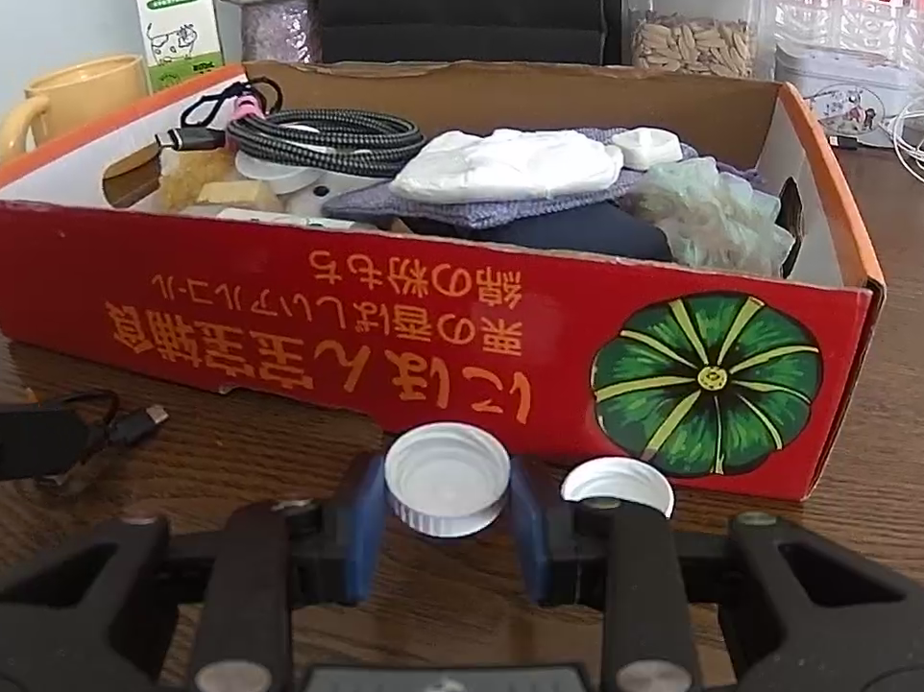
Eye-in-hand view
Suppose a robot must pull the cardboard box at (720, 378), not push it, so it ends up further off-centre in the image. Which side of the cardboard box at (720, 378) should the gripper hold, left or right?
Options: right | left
right
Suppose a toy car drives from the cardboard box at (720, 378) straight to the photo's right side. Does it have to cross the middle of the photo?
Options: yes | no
no
